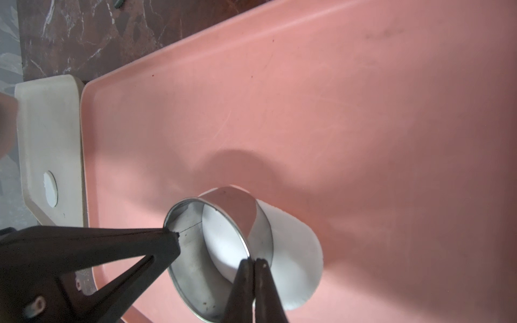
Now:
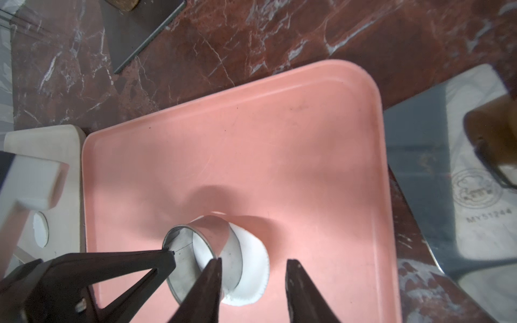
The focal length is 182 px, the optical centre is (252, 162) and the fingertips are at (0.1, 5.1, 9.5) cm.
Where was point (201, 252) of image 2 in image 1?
[214, 234]
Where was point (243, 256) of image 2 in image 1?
[274, 243]
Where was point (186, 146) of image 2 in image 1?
[198, 99]
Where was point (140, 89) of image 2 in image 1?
[144, 28]
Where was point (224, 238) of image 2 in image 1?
[250, 219]
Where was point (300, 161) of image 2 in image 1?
[374, 125]
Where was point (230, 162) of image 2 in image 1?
[258, 121]
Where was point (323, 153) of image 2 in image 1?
[419, 113]
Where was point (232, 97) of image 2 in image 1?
[266, 20]
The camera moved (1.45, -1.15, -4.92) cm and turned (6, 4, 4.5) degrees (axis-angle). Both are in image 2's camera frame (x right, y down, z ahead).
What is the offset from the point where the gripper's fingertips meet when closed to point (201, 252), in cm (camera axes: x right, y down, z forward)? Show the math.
Same point in image 1: (214, 234)
Lens distortion: small, but non-square pixels can throw off triangulation
Depth: about 18.3 cm
Right of the camera: about -5.2 cm
Down from the camera: about 8.4 cm
Offset = (right, down, depth) - fingertips = (-5.2, 8.4, 18.3) - (0.1, 5.1, 9.5) = (-5.3, 3.3, 8.8) cm
Between the fingers? no
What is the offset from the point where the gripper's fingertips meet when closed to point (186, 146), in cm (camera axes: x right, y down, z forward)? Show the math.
Same point in image 1: (198, 99)
Lens distortion: small, but non-square pixels can throw off triangulation
Depth: about 19.8 cm
Right of the camera = (x - centre x) * depth / focal length = (186 - 252) * 19.8 / 182 = -7.2 cm
Down from the camera = (y - centre y) * depth / focal length = (146 - 162) * 19.8 / 182 = -1.7 cm
Offset = (right, down, depth) - fingertips = (-7.2, -1.7, 19.8) - (0.1, 5.1, 9.5) = (-7.3, -6.8, 10.3) cm
Between the fingers? no
